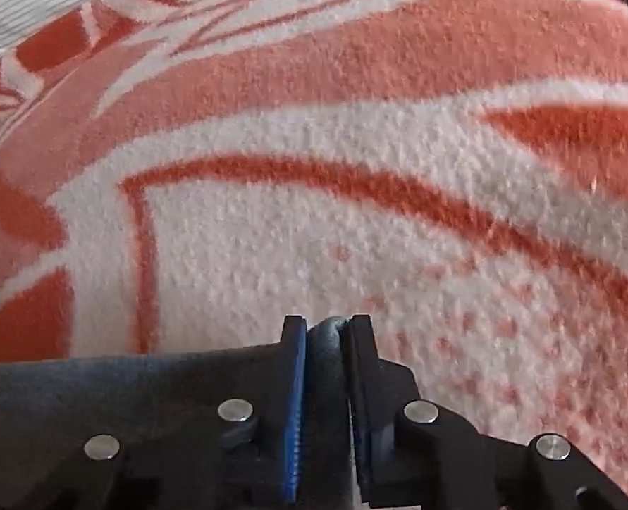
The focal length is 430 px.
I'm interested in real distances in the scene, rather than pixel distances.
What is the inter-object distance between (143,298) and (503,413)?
166 mm

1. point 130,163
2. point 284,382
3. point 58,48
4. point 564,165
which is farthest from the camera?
point 58,48

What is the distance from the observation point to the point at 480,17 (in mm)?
235

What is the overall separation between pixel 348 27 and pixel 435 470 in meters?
0.28

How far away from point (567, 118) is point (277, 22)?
0.768 feet

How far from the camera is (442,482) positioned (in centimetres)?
6.2

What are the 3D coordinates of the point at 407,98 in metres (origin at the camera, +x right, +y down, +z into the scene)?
(0.048, -0.080, 0.208)

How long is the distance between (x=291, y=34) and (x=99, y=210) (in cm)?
18.4

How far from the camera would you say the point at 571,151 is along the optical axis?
16.4 cm

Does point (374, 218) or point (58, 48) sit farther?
point (58, 48)

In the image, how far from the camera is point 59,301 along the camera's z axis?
220 millimetres

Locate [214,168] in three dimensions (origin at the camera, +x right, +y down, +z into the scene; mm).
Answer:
(-54, -46, 225)

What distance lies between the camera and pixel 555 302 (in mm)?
136

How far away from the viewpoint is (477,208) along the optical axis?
0.550 feet

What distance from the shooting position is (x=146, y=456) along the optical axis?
70mm

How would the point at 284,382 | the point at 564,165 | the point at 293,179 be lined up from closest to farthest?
the point at 284,382 < the point at 564,165 < the point at 293,179

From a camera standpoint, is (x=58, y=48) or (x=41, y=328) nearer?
(x=41, y=328)

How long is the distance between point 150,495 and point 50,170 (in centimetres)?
31.4

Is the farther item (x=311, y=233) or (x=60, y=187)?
(x=60, y=187)

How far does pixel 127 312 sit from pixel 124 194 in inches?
3.24

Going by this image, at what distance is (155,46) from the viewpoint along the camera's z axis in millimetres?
357

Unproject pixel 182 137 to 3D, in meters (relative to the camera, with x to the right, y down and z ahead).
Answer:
(-0.082, -0.071, 0.251)

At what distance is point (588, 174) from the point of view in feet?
0.51
